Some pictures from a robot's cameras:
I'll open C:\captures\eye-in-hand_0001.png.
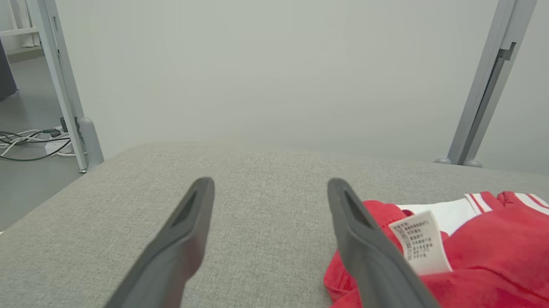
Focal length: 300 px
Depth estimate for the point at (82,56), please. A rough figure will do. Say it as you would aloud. Eighty centimetres.
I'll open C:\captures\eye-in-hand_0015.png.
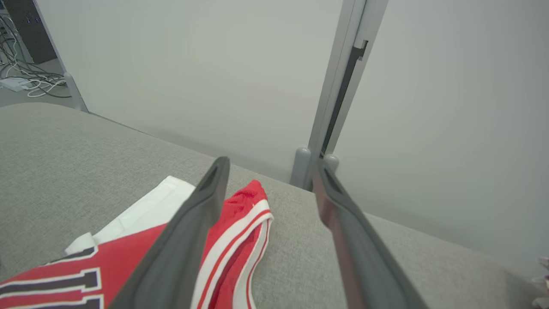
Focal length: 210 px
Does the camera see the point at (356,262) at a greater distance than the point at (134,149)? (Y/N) N.
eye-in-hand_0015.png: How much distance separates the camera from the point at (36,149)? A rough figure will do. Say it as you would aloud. Twenty-eight centimetres.
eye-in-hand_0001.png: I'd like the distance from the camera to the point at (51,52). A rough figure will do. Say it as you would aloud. Eighty-five centimetres.
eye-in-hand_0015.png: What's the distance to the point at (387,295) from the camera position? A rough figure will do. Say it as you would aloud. Five centimetres.
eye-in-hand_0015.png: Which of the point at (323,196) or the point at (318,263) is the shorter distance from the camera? The point at (323,196).
